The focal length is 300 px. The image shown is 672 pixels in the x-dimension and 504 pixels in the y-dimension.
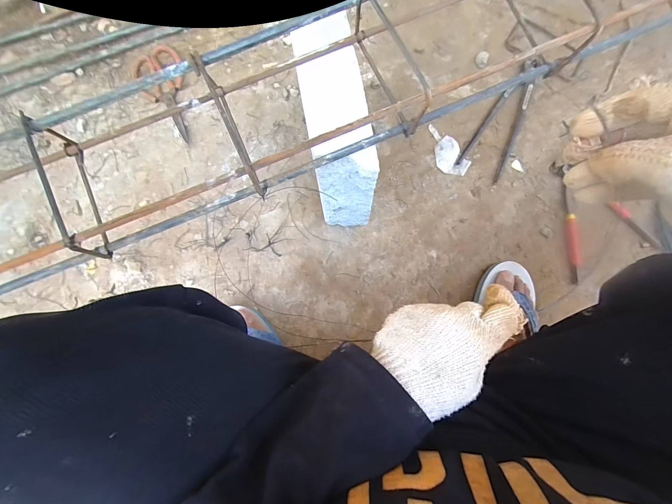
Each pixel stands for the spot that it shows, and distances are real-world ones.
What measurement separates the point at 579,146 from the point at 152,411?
0.38m

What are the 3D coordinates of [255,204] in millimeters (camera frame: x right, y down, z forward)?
(-147, -86, 553)

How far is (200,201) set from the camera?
55.8cm

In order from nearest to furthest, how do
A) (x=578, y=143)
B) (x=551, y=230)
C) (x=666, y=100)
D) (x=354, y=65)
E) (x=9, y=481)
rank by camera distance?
(x=9, y=481)
(x=666, y=100)
(x=578, y=143)
(x=354, y=65)
(x=551, y=230)

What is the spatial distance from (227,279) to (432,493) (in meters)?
0.46

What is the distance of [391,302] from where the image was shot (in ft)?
1.76

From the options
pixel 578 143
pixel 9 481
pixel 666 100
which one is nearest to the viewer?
pixel 9 481

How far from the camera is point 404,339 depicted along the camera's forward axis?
235 mm

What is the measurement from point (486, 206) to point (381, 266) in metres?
0.22

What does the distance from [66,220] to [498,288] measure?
696mm

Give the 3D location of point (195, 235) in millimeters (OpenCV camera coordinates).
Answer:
(-259, -31, 557)

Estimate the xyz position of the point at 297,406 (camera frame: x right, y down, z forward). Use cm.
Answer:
(-3.1, 12.3, 24.1)

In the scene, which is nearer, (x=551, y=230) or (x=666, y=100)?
(x=666, y=100)

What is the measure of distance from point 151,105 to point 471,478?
2.328 feet

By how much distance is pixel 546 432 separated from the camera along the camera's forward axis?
0.28m

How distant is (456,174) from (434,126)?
0.325ft

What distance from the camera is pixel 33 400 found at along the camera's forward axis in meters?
0.17

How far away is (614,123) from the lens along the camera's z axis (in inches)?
9.19

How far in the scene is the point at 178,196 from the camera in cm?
28.6

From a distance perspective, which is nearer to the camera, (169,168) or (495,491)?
(495,491)

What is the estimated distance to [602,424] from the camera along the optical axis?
0.27m

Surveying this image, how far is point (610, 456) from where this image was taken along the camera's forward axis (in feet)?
0.84
